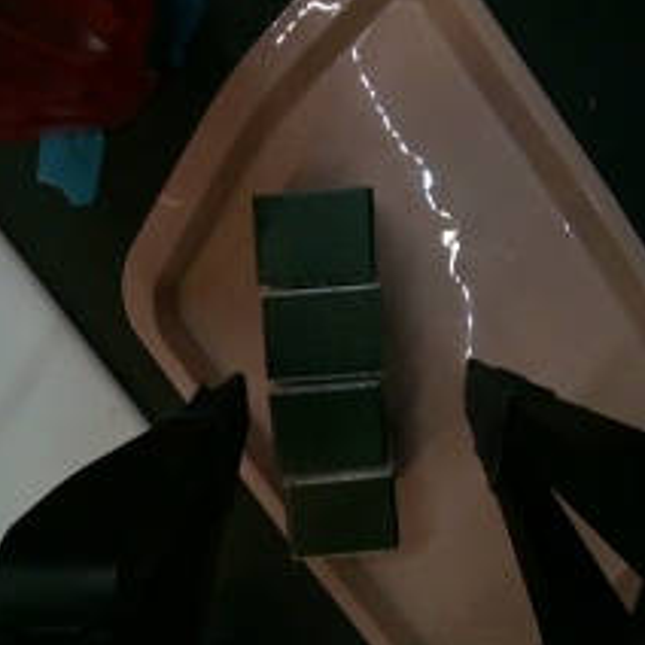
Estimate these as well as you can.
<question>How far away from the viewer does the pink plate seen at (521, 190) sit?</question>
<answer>17.3 cm.</answer>
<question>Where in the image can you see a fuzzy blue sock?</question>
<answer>Fuzzy blue sock not visible.</answer>
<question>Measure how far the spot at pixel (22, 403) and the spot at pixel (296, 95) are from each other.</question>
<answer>14.7 cm.</answer>
